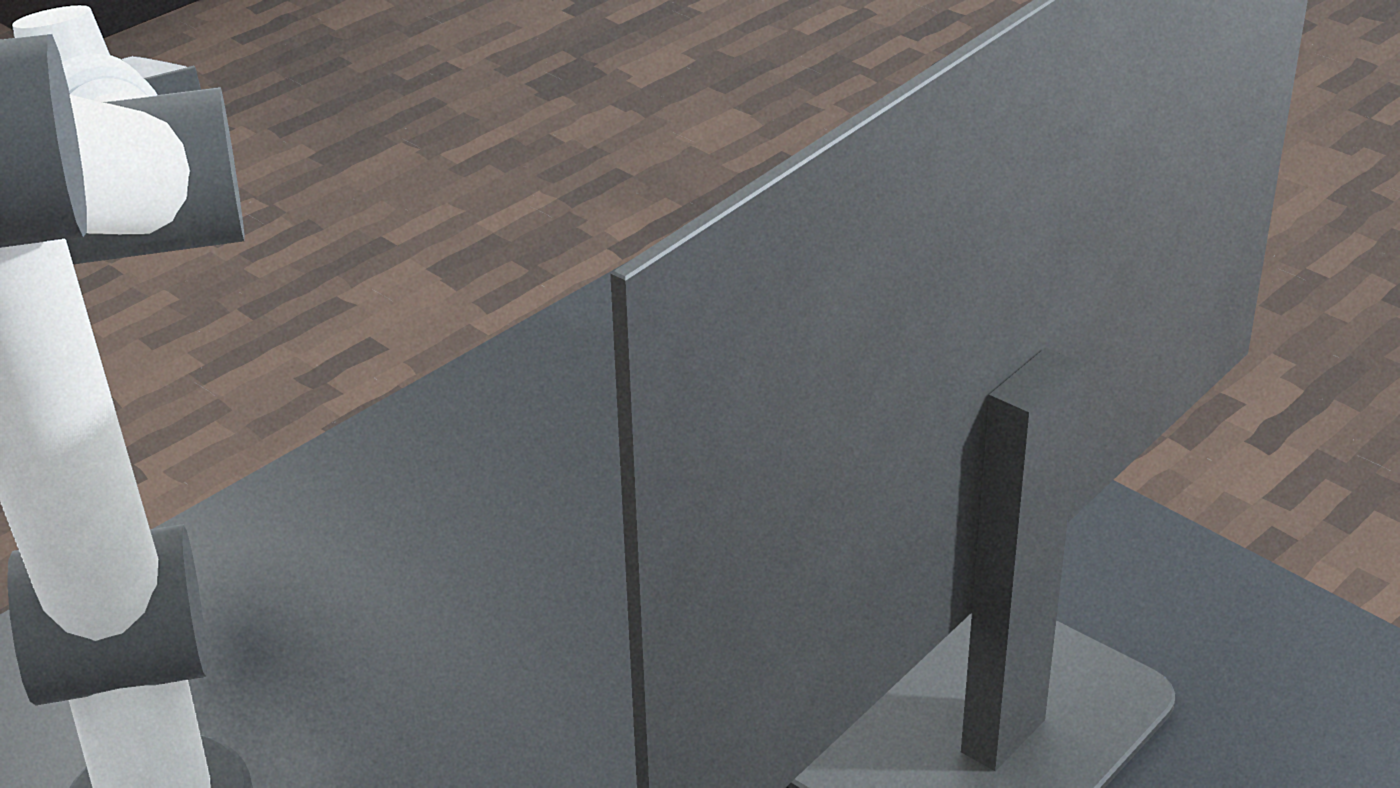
Euclidean distance the point at (93, 350) to the monitor at (937, 401) - 41 cm.
deeper object, the point at (152, 426) vs the monitor at (937, 401) - The point at (152, 426).
the point at (93, 350) compared to the point at (995, 586), nearer - The point at (93, 350).
the point at (1161, 296) range from camera - 125 cm.
the point at (1295, 95) depth - 319 cm.
camera-to-point at (1133, 194) distance - 117 cm.
